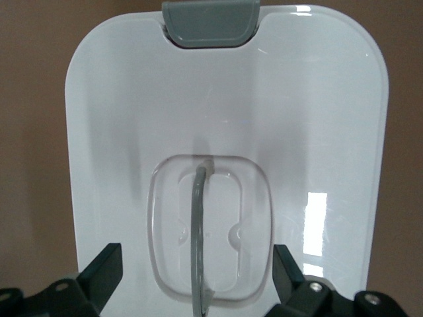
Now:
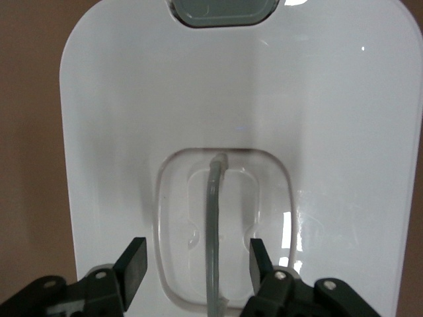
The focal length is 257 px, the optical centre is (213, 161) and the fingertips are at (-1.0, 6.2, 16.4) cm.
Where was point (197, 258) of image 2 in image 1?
[186, 253]
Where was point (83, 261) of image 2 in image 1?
[84, 254]
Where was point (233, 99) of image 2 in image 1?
[219, 112]
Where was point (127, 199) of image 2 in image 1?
[124, 198]
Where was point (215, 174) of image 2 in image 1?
[200, 178]
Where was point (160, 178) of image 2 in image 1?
[153, 181]
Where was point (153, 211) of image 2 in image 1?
[147, 210]
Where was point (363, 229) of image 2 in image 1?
[333, 228]
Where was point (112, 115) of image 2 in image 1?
[111, 123]
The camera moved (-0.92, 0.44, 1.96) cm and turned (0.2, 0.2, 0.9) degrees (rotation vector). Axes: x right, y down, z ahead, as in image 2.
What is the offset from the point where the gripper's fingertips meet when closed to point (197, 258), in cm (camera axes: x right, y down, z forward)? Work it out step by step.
In image 1: (186, 253)
Lens distortion: small
Without the rotation = (186, 253) rotated by (-0.2, -0.2, -0.9) degrees = (187, 254)
Disparity in x = 187 - 197 = -10 px
Pixels from centre = 187 - 213 = -26 px
Depth = (focal length · move right - pixels from centre · move ahead) / disparity = (257 · (-0.92) - (-26) · 1.96) / (-10) = (-236.44 - (-50.96)) / (-10) = -185.48 / (-10) = 18.5 cm
Right of the camera = (x - centre x) · depth / focal length = (197 - 213) · 18.5 / 257 = -1.2 cm
Down from the camera = (y - centre y) · depth / focal length = (258 - 161) · 18.5 / 257 = 7.0 cm
From the fingertips = (right, down, depth) - fingertips = (-1.2, 7.0, 18.5) - (-1.0, 6.2, 16.4) = (-0.2, 0.8, 2.1) cm
Between the fingers? no
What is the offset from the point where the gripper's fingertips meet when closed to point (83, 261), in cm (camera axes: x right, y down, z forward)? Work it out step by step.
In image 1: (84, 254)
Lens distortion: small
Without the rotation = (84, 254) rotated by (-0.2, -0.2, -0.9) degrees = (84, 257)
Disparity in y = 257 - 261 = -4 px, too small to triangulate
Estimated depth ≈ 19.4 cm
Right of the camera = (x - centre x) · depth / focal length = (83 - 213) · 19.4 / 257 = -9.8 cm
Down from the camera = (y - centre y) · depth / focal length = (261 - 161) · 19.4 / 257 = 7.5 cm
From the fingertips = (right, down, depth) - fingertips = (-9.8, 7.5, 19.4) - (-1.0, 6.2, 16.4) = (-8.8, 1.3, 3.0) cm
Between the fingers? no
